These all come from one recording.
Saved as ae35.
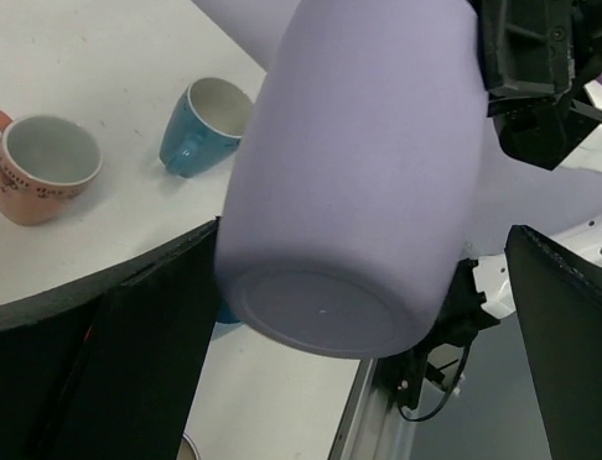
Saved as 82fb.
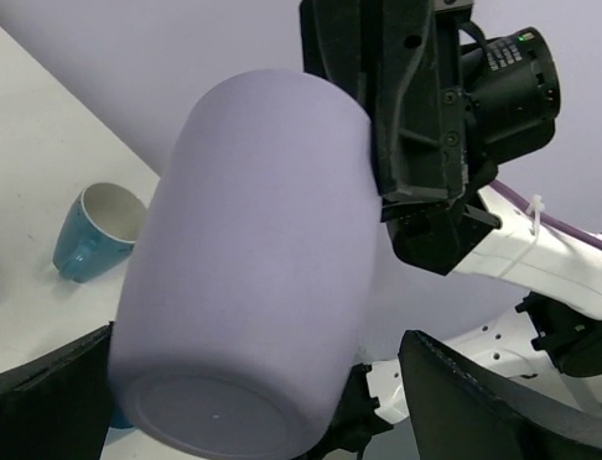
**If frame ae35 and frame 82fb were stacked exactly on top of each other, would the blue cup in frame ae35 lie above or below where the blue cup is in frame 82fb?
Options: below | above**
above

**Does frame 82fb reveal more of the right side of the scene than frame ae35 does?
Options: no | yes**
yes

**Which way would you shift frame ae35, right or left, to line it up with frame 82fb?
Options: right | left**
left

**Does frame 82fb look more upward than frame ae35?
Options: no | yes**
yes

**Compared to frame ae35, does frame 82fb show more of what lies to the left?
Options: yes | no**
no

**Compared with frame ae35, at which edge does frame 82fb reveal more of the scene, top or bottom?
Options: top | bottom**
top

